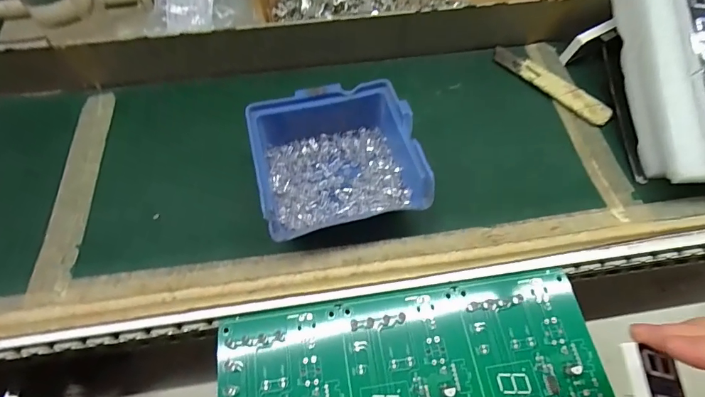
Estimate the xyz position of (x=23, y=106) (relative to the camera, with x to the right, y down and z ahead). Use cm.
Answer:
(-25.9, -7.2, 31.7)

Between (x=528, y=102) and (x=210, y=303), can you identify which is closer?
(x=210, y=303)

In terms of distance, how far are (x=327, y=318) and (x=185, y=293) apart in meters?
0.089

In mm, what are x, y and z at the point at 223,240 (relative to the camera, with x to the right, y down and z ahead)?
(-122, 39, 384)

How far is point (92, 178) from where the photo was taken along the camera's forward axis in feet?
0.956

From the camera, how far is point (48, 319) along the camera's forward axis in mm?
242

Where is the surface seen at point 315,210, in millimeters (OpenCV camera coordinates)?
(-25, 8, 269)

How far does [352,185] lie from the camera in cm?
28.4

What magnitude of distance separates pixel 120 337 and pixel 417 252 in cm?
19.4

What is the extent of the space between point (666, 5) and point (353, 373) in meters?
0.328

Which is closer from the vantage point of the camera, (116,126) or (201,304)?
(201,304)

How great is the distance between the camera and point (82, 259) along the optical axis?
263 millimetres

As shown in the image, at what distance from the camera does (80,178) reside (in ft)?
0.954

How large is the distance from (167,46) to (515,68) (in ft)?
0.940

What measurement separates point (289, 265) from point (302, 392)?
0.245 ft

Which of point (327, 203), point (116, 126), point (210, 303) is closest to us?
point (210, 303)

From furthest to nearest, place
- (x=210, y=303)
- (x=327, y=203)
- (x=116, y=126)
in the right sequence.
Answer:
(x=116, y=126), (x=327, y=203), (x=210, y=303)

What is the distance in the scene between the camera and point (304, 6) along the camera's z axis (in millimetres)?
488

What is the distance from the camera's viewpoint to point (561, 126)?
1.056 ft

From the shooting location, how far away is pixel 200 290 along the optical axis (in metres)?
0.249

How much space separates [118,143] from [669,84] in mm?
402

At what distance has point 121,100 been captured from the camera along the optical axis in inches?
12.93
